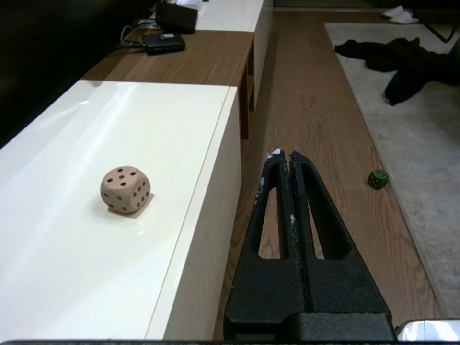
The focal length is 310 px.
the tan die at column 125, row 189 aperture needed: 6.2 centimetres
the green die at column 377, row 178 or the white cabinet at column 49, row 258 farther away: The green die
